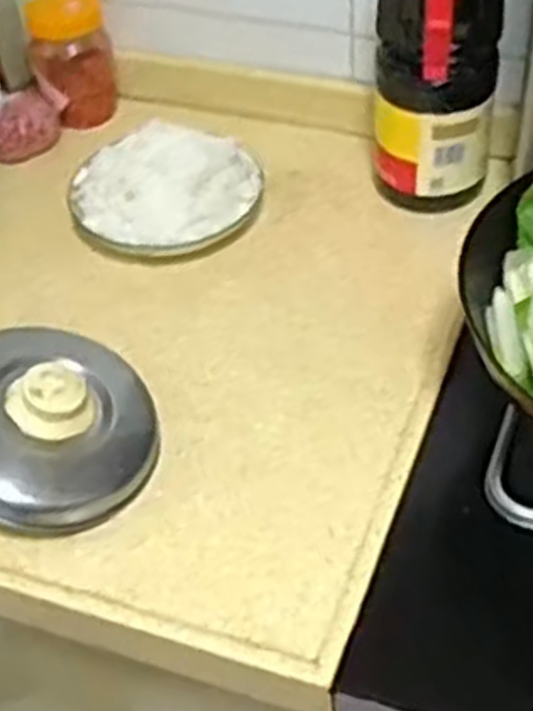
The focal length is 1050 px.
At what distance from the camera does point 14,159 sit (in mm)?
1044

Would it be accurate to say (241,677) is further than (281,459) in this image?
No

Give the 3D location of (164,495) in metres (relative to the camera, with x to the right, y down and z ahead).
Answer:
(-0.074, 0.102, 0.764)

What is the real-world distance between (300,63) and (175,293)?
0.297m

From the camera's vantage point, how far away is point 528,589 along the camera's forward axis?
2.645ft

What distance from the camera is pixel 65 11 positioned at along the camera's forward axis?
1052 millimetres

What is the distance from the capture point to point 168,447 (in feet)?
2.620

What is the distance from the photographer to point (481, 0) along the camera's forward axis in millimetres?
871

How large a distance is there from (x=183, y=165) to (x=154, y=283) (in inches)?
4.19

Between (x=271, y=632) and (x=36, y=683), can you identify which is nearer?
(x=271, y=632)

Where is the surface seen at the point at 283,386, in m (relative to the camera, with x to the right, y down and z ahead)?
(0.014, 0.025, 0.840)

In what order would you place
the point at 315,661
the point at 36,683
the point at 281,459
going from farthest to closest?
the point at 36,683 > the point at 281,459 > the point at 315,661

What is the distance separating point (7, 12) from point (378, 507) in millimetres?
667

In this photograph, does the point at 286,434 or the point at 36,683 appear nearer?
the point at 286,434

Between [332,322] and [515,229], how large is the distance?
7.62 inches

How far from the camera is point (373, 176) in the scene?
1020 mm

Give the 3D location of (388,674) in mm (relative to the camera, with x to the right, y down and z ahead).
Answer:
(96, 252, 812)

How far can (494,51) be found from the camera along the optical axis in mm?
913

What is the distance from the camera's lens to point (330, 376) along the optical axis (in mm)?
845

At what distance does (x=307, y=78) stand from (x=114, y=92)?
0.206 meters

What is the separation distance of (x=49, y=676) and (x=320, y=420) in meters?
0.748

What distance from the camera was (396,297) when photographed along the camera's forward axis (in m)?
0.901

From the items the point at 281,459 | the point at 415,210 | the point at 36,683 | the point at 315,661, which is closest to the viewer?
the point at 315,661
